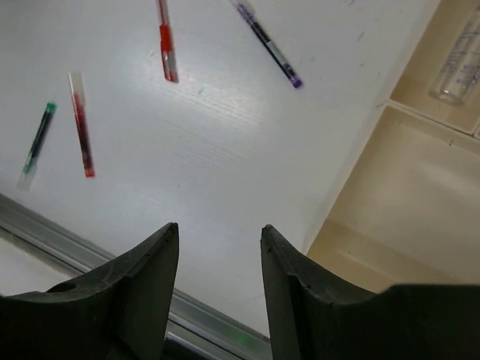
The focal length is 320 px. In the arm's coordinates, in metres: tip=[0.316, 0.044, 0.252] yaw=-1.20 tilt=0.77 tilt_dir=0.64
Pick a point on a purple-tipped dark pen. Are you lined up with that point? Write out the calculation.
Purple-tipped dark pen: at (269, 43)
Spot straight below the gripper: (277, 179)
Offset right in the picture ≈ -0.012 m
Offset up in the picture ≈ 0.153 m
Picture right, in the arm's axes = (cos(yaw), sin(yaw)) = (cos(-1.20), sin(-1.20)) = (0.362, -0.932)
Picture up, in the arm's axes = (-sin(yaw), cos(yaw)) = (0.932, 0.362)
Move = offset right * picture right + offset up * picture up = -0.012 * (0.362, -0.932) + 0.153 * (0.932, 0.362) = (0.138, 0.067) m
Goal = tip + move = (0.316, 0.044) + (0.138, 0.067) = (0.454, 0.111) m
Length of the move = sqrt(0.138^2 + 0.067^2) = 0.153 m
Lined up (within 0.02 m)? 0.153 >= 0.02, so no
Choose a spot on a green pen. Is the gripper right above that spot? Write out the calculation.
Green pen: at (37, 140)
Spot straight below the gripper: (277, 179)
Offset right in the picture ≈ -0.343 m
Offset up in the picture ≈ 0.048 m
Picture right, in the arm's axes = (cos(yaw), sin(yaw)) = (cos(-1.20), sin(-1.20)) = (0.362, -0.932)
Picture up, in the arm's axes = (-sin(yaw), cos(yaw)) = (0.932, 0.362)
Move = offset right * picture right + offset up * picture up = -0.343 * (0.362, -0.932) + 0.048 * (0.932, 0.362) = (-0.079, 0.337) m
Goal = tip + move = (0.316, 0.044) + (-0.079, 0.337) = (0.237, 0.381) m
Length of the move = sqrt((-0.079)^2 + 0.337^2) = 0.346 m
Lined up (within 0.02 m)? 0.346 >= 0.02, so no
